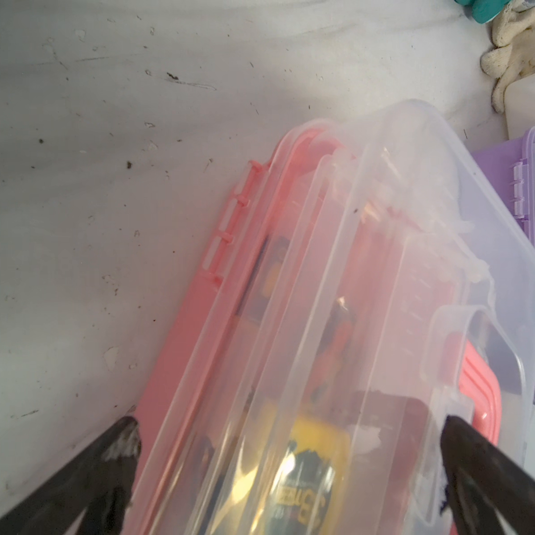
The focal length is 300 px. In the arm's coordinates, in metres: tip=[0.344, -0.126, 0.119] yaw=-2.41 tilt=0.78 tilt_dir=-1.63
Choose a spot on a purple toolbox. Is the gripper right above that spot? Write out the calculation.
Purple toolbox: at (521, 185)
Going straight down, the gripper lands at: (197, 361)
Gap right in the picture: about 0.297 m
Gap up in the picture: about 0.132 m
Picture right, in the arm's axes = (cos(yaw), sin(yaw)) = (cos(-2.41), sin(-2.41)) = (-0.744, -0.668)
Picture up, in the arm's axes = (-sin(yaw), cos(yaw)) = (0.668, -0.744)
Move = gap right * picture right + gap up * picture up = 0.297 * (-0.744, -0.668) + 0.132 * (0.668, -0.744) = (-0.133, -0.297) m
New position = tip + move = (0.344, -0.126) + (-0.133, -0.297) = (0.211, -0.423) m
Length of the move = sqrt((-0.133)^2 + (-0.297)^2) = 0.325 m
Lined up (within 0.02 m)? 0.325 >= 0.02, so no
